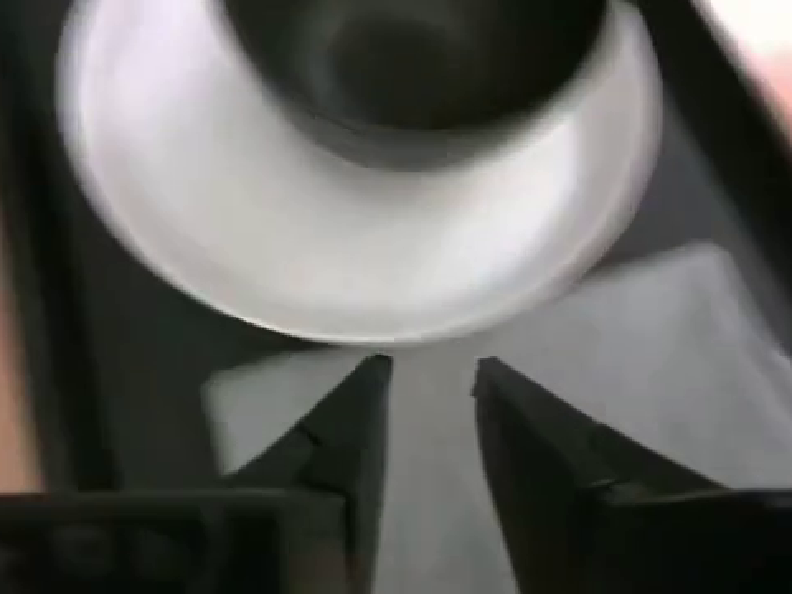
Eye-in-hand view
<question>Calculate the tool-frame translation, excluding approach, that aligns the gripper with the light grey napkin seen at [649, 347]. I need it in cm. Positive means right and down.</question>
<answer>[+9.9, +4.6]</answer>
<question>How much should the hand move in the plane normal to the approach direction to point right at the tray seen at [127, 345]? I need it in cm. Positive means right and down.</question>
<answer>[-12.3, +4.5]</answer>
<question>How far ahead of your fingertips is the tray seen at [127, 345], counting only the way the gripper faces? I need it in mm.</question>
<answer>110</answer>
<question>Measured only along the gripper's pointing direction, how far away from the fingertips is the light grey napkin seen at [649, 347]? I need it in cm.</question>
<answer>11.1</answer>
